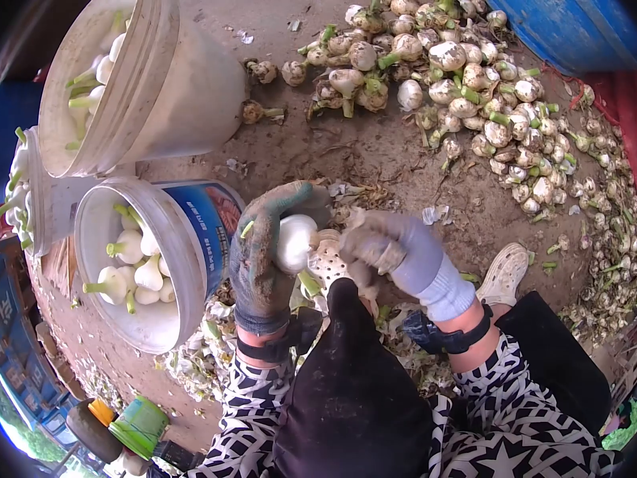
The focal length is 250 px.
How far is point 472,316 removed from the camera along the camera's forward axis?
210 millimetres

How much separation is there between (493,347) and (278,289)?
0.822ft

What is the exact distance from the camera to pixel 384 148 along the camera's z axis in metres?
0.470

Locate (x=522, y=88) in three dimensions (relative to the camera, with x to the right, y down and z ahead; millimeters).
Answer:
(431, -318, 306)

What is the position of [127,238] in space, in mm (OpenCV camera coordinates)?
(-342, 1, 343)

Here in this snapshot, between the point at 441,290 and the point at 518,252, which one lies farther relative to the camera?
the point at 518,252

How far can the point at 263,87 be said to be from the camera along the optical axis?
457 millimetres

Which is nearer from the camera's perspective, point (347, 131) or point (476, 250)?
point (347, 131)

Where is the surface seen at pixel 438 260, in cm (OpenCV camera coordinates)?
(10.8, 2.0, 20.3)

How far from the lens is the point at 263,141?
1.634 feet

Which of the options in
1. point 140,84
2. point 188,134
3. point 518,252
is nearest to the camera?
point 140,84

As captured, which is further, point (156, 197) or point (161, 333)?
point (161, 333)

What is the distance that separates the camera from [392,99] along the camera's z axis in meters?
0.426

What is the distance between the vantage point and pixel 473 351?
21.9cm

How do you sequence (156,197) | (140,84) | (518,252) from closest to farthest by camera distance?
(140,84) → (156,197) → (518,252)

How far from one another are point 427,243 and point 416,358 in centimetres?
47.9

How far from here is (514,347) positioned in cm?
21.0

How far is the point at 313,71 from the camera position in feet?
1.392

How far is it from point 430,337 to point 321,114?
44.0 centimetres

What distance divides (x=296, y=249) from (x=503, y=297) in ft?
1.695

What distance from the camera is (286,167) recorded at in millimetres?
506

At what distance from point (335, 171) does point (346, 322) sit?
0.313 meters

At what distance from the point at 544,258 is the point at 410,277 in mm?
653
